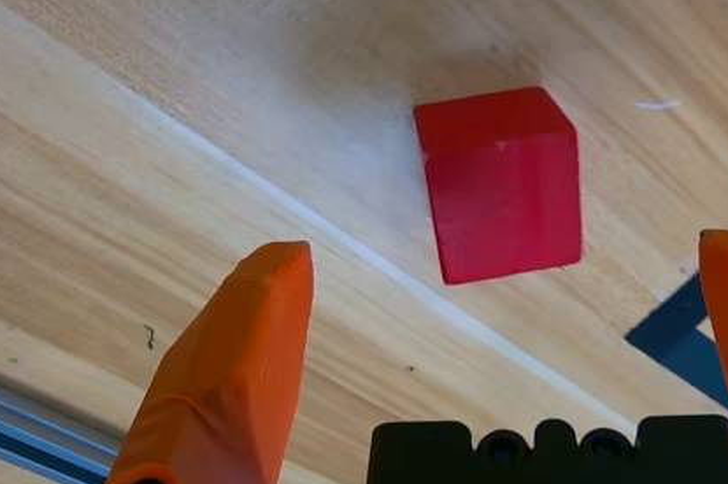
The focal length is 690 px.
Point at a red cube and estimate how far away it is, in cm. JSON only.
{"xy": [499, 151], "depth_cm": 17.3}
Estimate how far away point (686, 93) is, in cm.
21.8
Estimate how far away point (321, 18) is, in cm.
19.2
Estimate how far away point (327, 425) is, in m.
0.258
